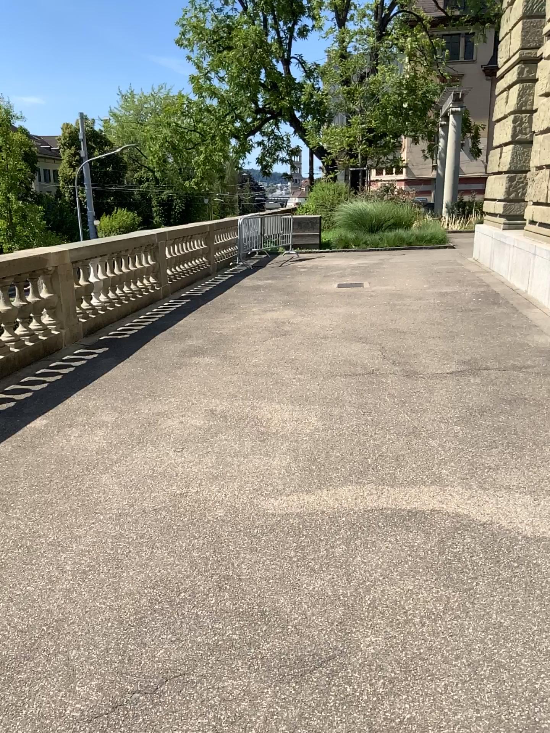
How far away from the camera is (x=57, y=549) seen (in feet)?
9.29

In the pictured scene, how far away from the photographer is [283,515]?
3045mm

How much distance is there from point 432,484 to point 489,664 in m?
1.32

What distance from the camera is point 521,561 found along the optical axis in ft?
8.34

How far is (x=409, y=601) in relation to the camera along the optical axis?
2.33 metres

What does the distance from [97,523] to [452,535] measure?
171 centimetres

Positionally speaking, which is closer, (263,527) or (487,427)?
(263,527)

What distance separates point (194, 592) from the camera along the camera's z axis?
2455 millimetres

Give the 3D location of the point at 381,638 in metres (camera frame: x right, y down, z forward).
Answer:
(0.38, 0.99, 2.14)

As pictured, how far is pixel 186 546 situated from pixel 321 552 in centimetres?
62

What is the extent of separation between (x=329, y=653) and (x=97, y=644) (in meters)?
0.83

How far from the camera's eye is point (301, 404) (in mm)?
4598

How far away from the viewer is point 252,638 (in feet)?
7.18

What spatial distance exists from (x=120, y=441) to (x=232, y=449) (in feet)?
2.69

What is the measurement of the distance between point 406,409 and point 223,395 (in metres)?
1.49

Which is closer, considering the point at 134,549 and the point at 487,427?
the point at 134,549

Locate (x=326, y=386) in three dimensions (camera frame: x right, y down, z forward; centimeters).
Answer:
(43, 23, 491)

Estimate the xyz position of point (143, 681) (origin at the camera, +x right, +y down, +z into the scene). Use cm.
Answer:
(-43, 107, 201)

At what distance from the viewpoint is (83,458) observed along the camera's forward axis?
3.89m

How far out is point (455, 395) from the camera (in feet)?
14.9
